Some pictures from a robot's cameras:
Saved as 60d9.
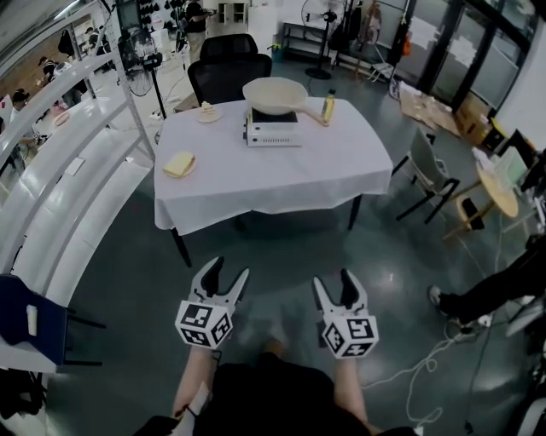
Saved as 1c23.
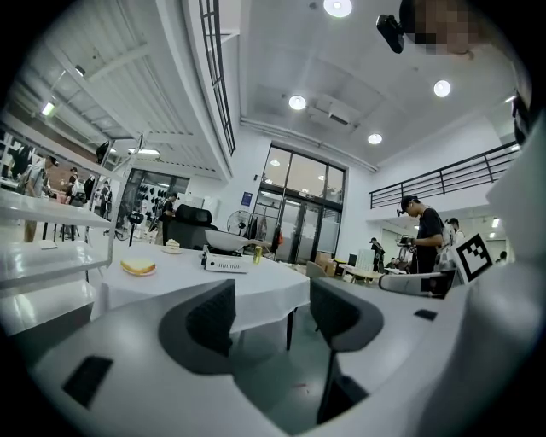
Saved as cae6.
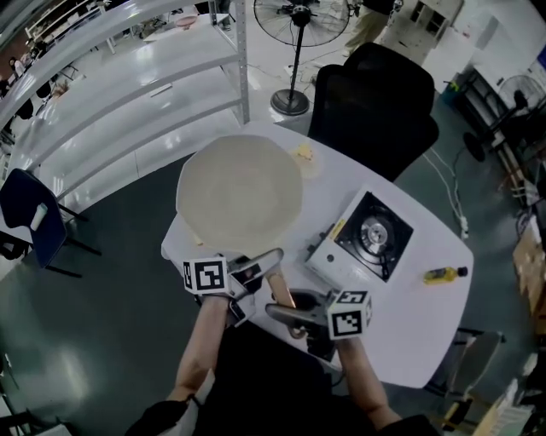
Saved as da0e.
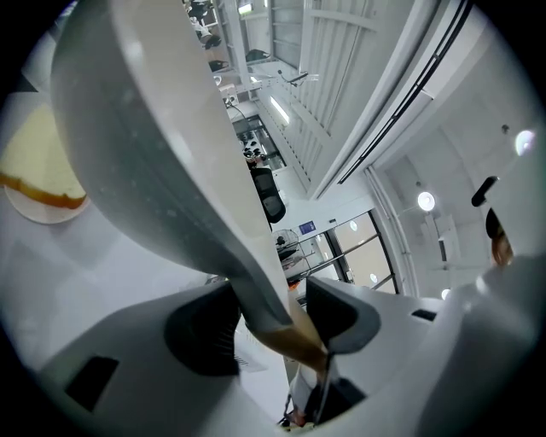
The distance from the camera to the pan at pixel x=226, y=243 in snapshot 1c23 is 2.4 feet.
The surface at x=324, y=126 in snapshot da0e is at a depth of 7.0 feet.
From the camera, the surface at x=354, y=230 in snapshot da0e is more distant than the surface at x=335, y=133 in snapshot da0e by 7.5 feet.
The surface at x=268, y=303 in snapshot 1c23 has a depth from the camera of 1.9 feet.
